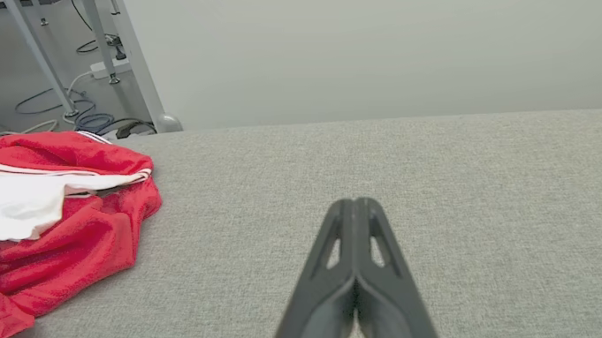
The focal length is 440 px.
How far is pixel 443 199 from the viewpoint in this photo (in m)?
0.325

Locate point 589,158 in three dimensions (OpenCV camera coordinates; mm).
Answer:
(244, -9, 344)

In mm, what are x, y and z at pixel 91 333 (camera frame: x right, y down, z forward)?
(-132, 104, 277)

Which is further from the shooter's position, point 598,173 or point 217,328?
point 598,173

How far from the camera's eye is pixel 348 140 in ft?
1.403

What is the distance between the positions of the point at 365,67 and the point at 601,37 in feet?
1.101

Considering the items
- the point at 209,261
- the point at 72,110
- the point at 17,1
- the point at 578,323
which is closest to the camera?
the point at 578,323

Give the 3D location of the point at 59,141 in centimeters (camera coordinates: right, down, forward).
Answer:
(-22.2, -2.5, 41.6)

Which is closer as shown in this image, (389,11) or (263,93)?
(389,11)

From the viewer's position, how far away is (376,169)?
371 millimetres

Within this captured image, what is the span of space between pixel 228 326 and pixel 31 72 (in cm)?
194.2

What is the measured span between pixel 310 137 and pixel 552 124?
0.789ft

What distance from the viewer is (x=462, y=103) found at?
0.669m

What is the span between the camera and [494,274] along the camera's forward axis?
26.0 cm

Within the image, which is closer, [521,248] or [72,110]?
[521,248]

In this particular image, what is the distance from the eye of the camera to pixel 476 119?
0.440 meters

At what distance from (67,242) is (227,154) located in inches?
6.56

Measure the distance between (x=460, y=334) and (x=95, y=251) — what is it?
24.4cm

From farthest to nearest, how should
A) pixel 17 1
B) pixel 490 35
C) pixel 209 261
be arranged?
pixel 17 1 > pixel 490 35 > pixel 209 261

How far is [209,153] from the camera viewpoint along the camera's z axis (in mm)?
440

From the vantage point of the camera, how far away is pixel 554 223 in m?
0.286

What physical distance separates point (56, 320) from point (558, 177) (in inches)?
14.91

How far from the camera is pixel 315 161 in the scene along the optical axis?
39.5 centimetres
